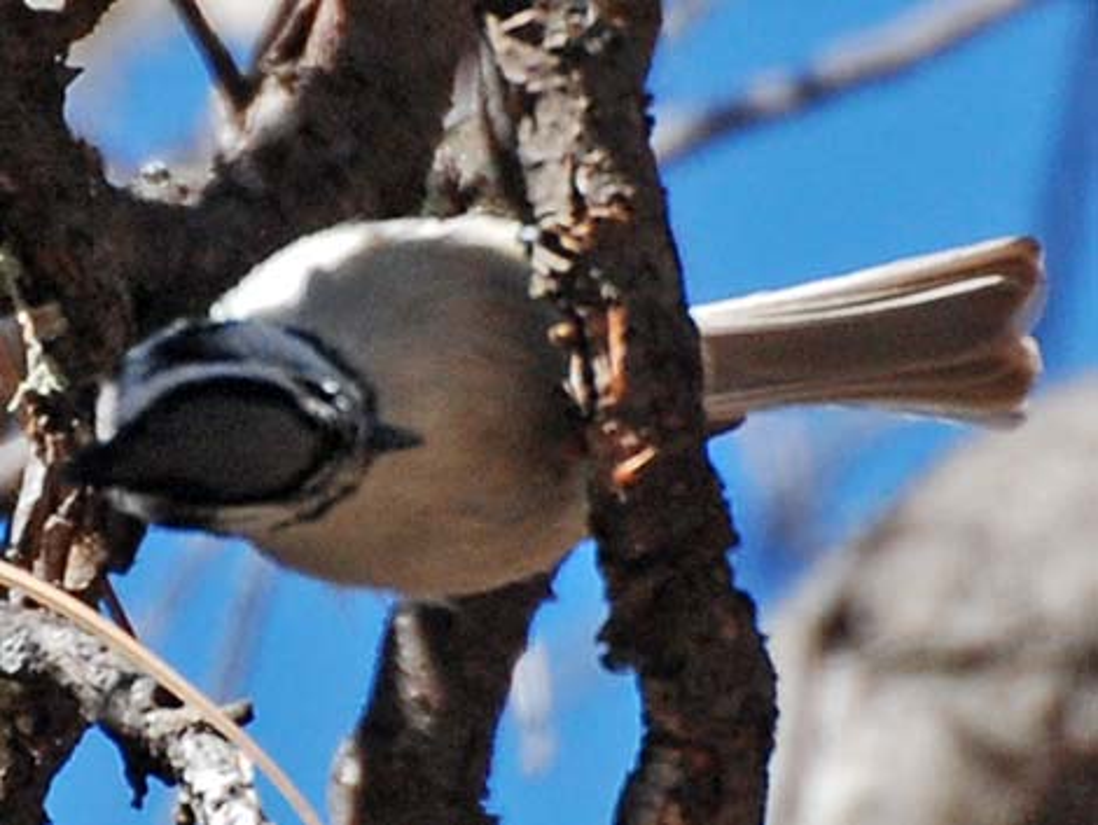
Find the true width of the bird at column 475, row 405. Use a full sentence. Answer: To grasp the bird at column 475, row 405, the gripper must open about 47mm.
what length is the bird at column 475, row 405
Use a full sentence. Answer: Measured end to end, the bird at column 475, row 405 is approximately 123mm.
